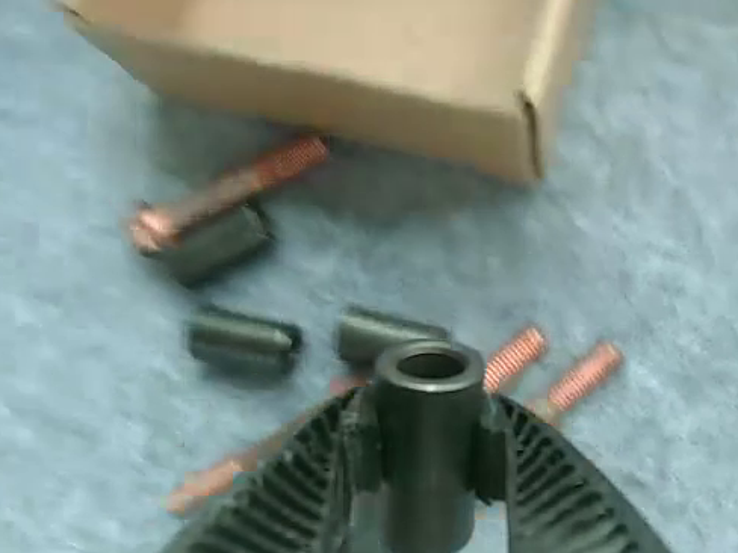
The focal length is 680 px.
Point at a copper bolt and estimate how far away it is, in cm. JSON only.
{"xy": [156, 225], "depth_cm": 23.3}
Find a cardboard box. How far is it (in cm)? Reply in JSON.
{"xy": [422, 35], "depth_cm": 24.6}
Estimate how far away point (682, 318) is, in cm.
21.5
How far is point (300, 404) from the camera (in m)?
0.227
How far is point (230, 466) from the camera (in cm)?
21.8
